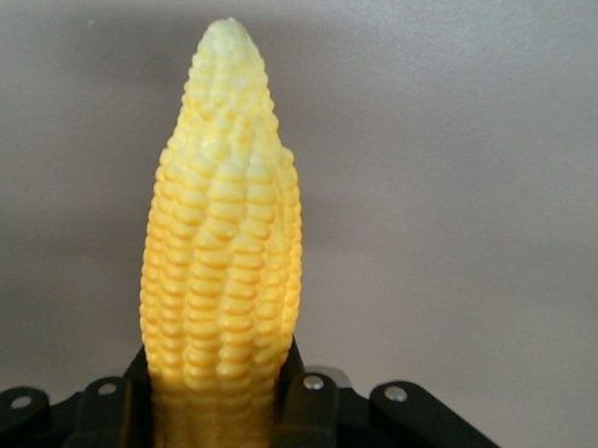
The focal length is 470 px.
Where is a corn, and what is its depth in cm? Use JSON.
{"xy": [222, 249], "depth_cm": 10.5}
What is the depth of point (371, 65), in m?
0.222
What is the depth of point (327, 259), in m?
0.257
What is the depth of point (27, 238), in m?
0.275
